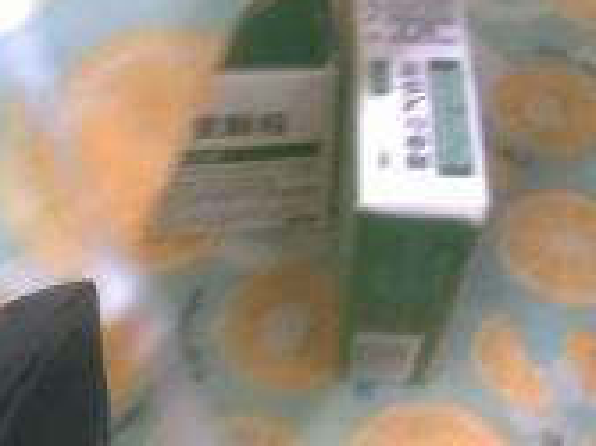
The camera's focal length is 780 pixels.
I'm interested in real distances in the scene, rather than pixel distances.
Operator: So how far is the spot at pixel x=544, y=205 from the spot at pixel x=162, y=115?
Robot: 165 millimetres.
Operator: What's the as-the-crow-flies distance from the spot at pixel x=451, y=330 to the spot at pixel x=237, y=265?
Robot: 74 millimetres.
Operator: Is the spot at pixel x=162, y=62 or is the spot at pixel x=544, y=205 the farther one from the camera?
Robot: The spot at pixel x=544, y=205.
